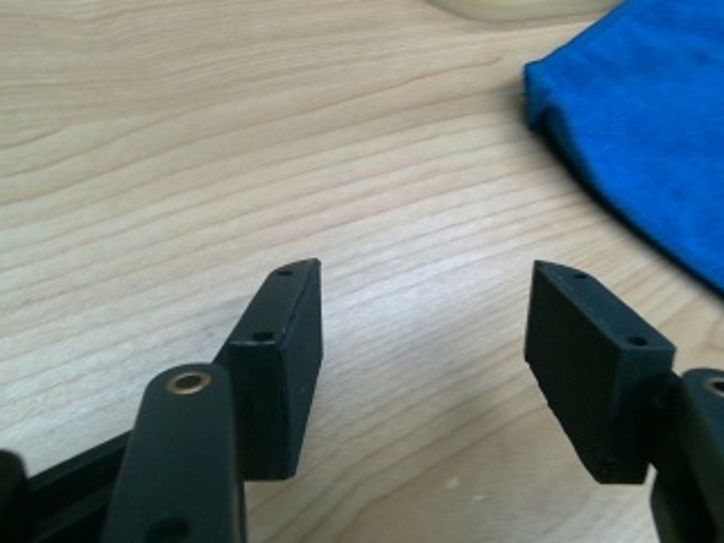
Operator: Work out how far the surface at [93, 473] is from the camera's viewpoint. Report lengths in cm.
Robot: The surface at [93, 473] sits about 6.2 centimetres away.
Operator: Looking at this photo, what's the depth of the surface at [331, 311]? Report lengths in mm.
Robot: The depth is 121 millimetres.
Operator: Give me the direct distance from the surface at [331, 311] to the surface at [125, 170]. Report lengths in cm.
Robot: Around 6.7 centimetres.
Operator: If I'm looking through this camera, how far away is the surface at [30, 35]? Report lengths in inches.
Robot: Close to 6.0 inches.
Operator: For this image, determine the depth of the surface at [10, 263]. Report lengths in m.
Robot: 0.113 metres, roughly.
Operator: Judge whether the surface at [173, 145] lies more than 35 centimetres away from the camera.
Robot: no
